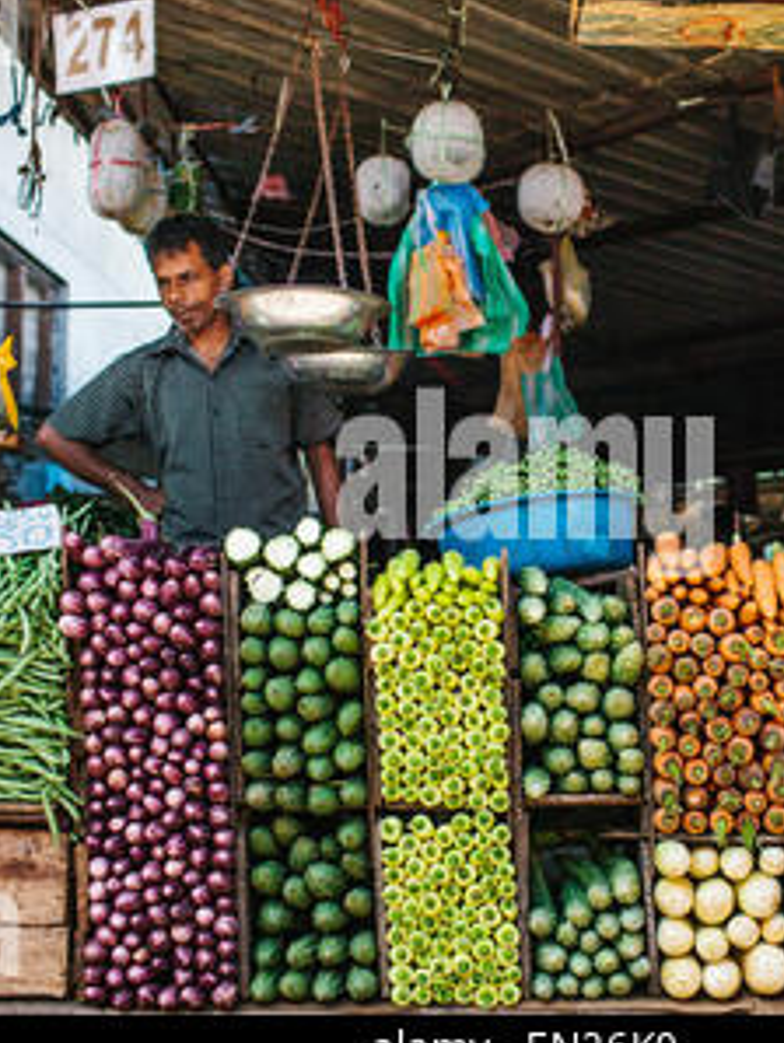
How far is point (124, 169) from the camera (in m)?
4.340
